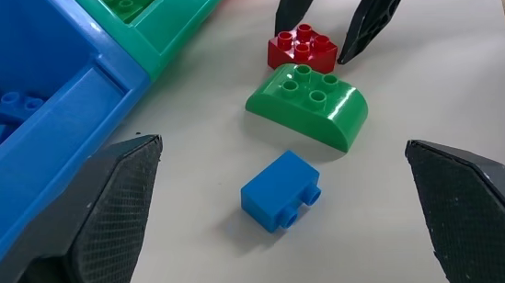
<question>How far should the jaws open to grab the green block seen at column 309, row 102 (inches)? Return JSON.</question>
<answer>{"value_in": 1.3}</answer>
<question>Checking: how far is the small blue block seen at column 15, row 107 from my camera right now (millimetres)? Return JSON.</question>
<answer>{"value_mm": 196}</answer>
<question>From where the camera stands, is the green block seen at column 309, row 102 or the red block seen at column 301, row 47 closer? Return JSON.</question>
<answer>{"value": "green block"}</answer>
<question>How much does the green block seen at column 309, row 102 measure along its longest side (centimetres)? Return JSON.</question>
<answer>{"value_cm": 5.8}</answer>
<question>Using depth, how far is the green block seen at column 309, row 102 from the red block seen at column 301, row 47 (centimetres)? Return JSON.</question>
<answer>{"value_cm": 5.3}</answer>
